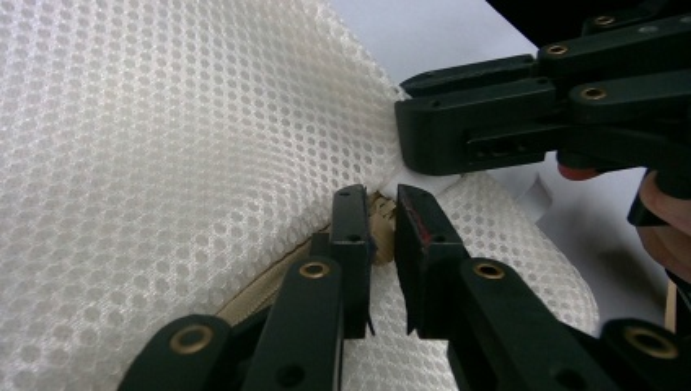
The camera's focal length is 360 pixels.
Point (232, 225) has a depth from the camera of 9.2 cm.
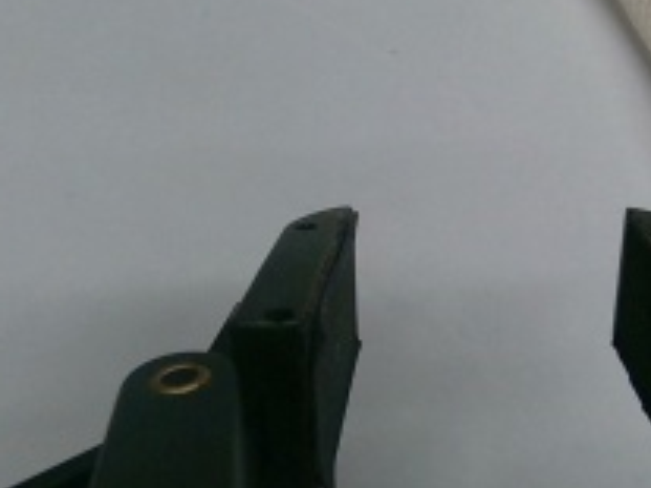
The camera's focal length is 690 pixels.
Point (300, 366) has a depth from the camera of 7.6 cm.
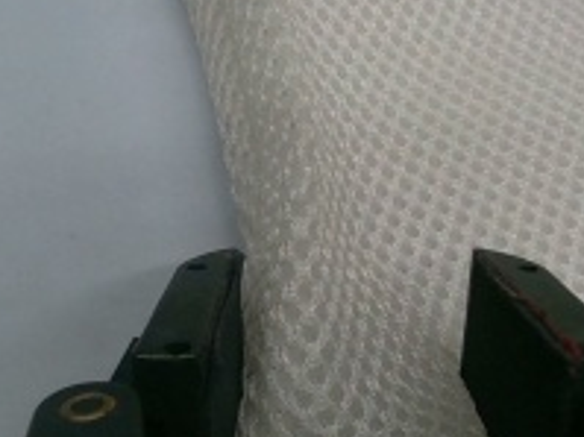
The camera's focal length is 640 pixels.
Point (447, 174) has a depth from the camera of 12.5 cm.
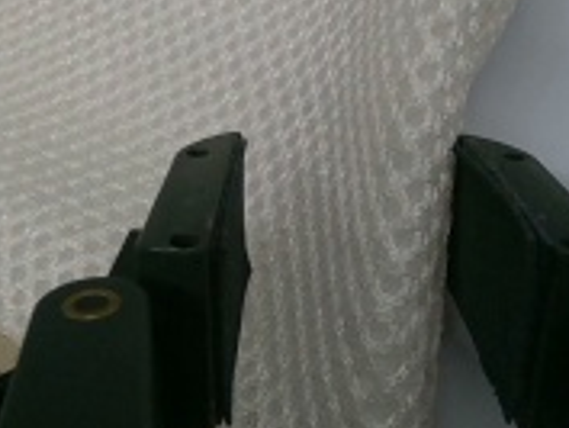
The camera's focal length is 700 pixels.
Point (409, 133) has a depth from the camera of 9.4 cm.
